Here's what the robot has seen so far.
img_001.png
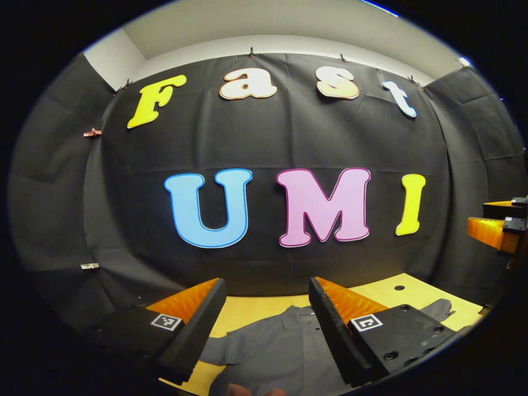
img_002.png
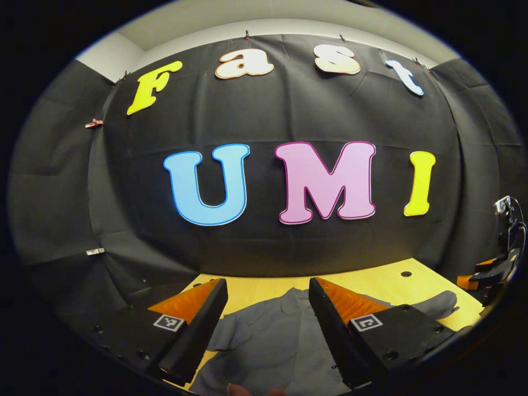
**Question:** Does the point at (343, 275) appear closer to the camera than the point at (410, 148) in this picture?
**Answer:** No.

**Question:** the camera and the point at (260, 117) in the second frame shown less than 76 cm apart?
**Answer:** Yes.

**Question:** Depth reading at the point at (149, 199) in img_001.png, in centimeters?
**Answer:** 59.5

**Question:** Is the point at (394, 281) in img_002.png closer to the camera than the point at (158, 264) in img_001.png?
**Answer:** Yes.

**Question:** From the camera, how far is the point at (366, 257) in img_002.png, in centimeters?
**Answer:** 61.3

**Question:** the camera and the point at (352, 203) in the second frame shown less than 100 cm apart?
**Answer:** Yes.

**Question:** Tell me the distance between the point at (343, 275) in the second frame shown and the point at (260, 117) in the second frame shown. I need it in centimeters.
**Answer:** 79.3

